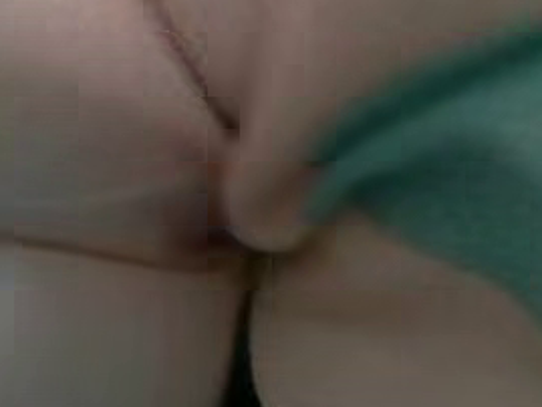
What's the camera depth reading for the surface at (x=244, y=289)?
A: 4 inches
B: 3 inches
B
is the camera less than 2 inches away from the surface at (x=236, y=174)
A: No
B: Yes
A
